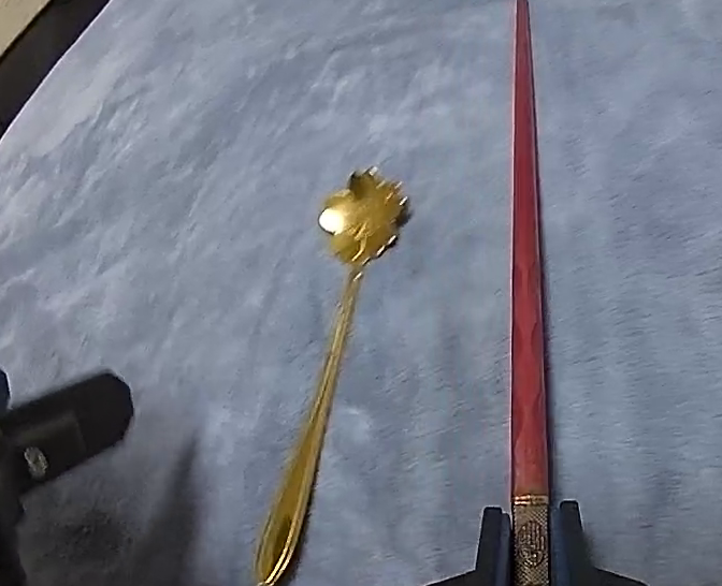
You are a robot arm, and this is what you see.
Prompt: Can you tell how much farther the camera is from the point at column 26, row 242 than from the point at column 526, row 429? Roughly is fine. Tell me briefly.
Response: Approximately 0.16 m.

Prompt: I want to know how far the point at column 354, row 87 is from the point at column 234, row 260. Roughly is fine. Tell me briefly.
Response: Roughly 0.08 m in a straight line.

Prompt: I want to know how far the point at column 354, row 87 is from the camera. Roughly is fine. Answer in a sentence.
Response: That's 0.25 m.

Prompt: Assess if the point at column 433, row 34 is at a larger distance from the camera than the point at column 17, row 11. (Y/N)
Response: N

